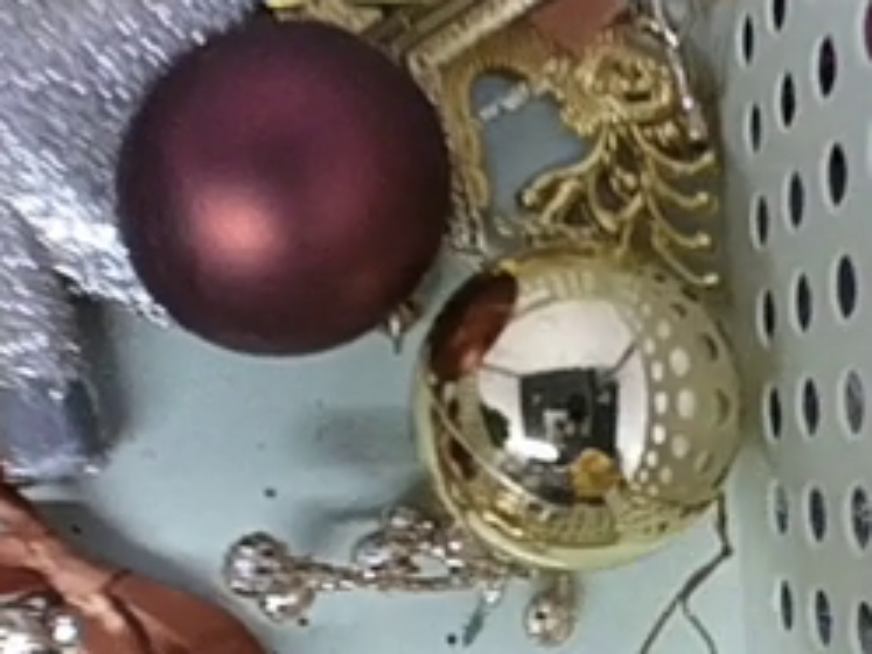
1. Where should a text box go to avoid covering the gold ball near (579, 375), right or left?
left
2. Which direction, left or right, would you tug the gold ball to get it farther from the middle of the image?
right
